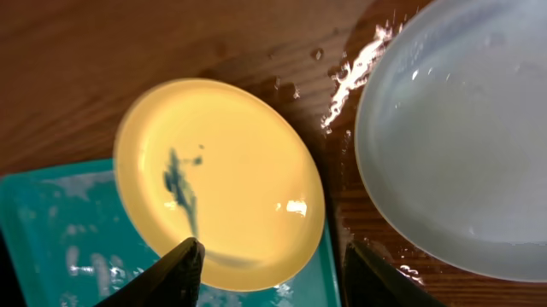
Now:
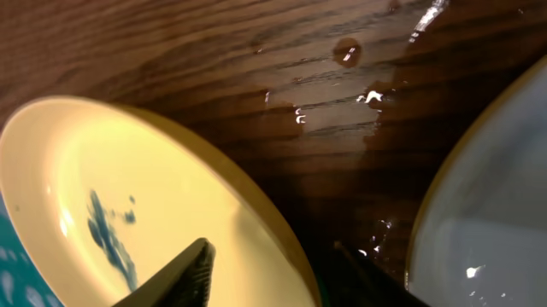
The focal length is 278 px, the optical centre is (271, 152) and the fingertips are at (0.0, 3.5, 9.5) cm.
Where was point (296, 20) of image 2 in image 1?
[290, 41]
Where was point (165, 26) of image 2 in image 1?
[217, 49]
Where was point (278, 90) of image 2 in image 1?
[283, 77]
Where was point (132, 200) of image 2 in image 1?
[202, 147]
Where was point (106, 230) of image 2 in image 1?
[177, 177]
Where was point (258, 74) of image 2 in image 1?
[272, 70]
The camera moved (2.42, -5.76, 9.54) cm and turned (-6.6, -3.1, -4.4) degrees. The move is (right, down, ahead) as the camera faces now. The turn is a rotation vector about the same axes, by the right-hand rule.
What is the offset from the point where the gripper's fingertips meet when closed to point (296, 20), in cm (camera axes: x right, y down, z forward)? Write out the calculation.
Same point in image 1: (290, 41)
Lens distortion: small
Without the rotation = (290, 41) rotated by (6.6, 3.1, 4.4) degrees = (317, 4)
Disparity in x = 317 − 296 = 21 px
Pixels from centre = 317 − 271 = 46 px
Depth = (focal length × move right − pixels from centre × move ahead) ÷ disparity = (278 × 2.42 − 46 × 9.54) ÷ 21 = (672.76 − 438.84) ÷ 21 = 233.92 ÷ 21 = 11.1 cm
Right of the camera = (x − centre x) × depth ÷ focal length = (296 − 271) × 11.1 ÷ 278 = 1.0 cm
Down from the camera = (y − centre y) × depth ÷ focal length = (20 − 152) × 11.1 ÷ 278 = -5.3 cm
Offset = (right, down, depth) − fingertips = (1.0, -5.3, 11.1) − (0.0, 3.5, 9.5) = (1.0, -8.8, 1.6) cm
Is that point where the fingertips would close? no
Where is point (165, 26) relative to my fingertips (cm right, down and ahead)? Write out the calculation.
Same point in image 1: (217, 49)
Lens distortion: small
Without the rotation = (217, 49) rotated by (6.6, 3.1, 4.4) degrees = (240, 8)
Disparity in x = 240 − 165 = 75 px
Pixels from centre = 240 − 271 = -31 px
Depth = (focal length × move right − pixels from centre × move ahead) ÷ disparity = (278 × 2.42 − (-31) × 9.54) ÷ 75 = (672.76 − (-295.74)) ÷ 75 = 968.5 ÷ 75 = 12.9 cm
Right of the camera = (x − centre x) × depth ÷ focal length = (165 − 271) × 12.9 ÷ 278 = -4.9 cm
Down from the camera = (y − centre y) × depth ÷ focal length = (26 − 152) × 12.9 ÷ 278 = -5.8 cm
Offset = (right, down, depth) − fingertips = (-4.9, -5.8, 12.9) − (0.0, 3.5, 9.5) = (-4.9, -9.3, 3.4) cm
Is that point where the fingertips would close? no
